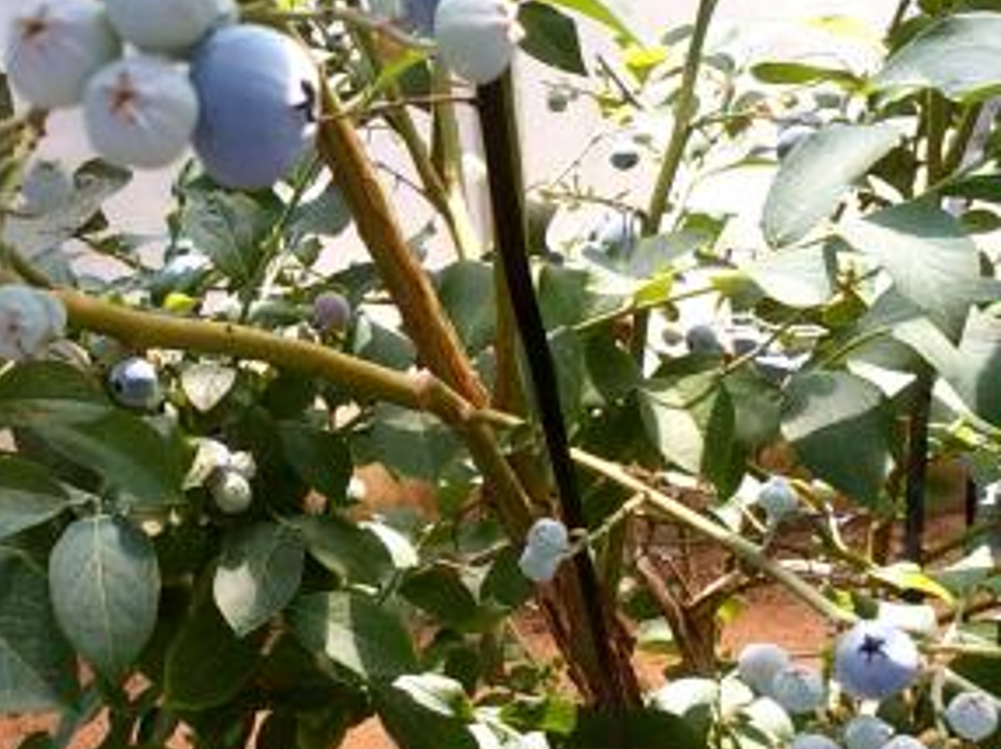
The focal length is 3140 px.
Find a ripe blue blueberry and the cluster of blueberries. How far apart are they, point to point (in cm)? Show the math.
Ripe blue blueberry: at (253, 106), depth ~ 31.9 cm
Cluster of blueberries: at (138, 124), depth ~ 31.3 cm
Offset in the image plane ~ 1.2 cm
Depth offset = 31.9 - 31.3 = 0.6 cm
Straight-line distance = sqrt(offset in the image plane**2 + depth offset**2) = sqrt(1.2**2 + 0.6**2) = 1.3 cm
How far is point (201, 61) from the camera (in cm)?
32.4
